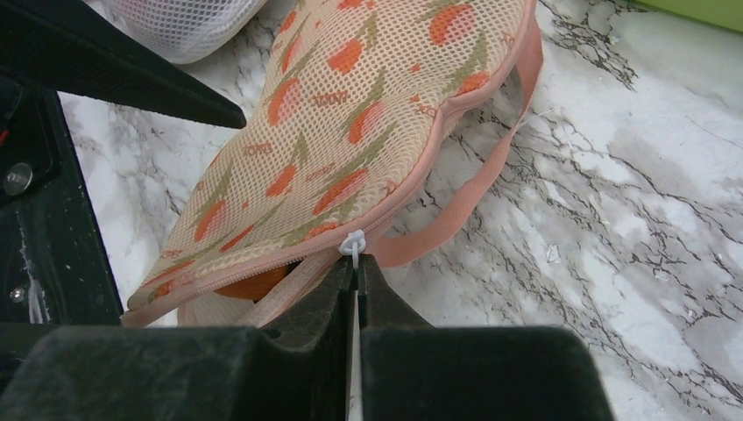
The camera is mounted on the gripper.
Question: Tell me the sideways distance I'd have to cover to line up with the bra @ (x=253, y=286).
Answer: Left 45 mm

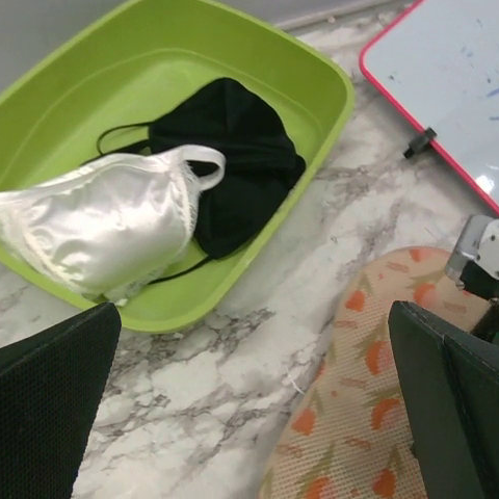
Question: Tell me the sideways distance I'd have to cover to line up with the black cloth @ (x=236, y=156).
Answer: Left 27 mm

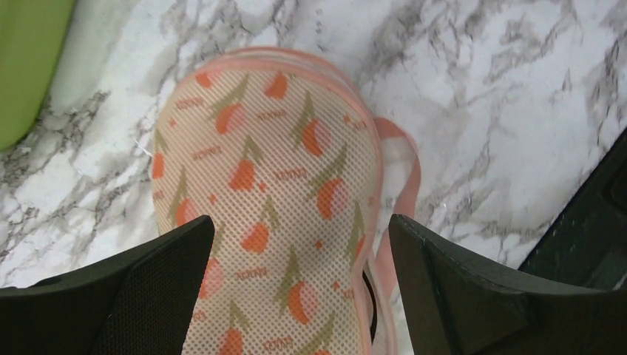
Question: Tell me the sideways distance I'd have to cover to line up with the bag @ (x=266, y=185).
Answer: Left 27 mm

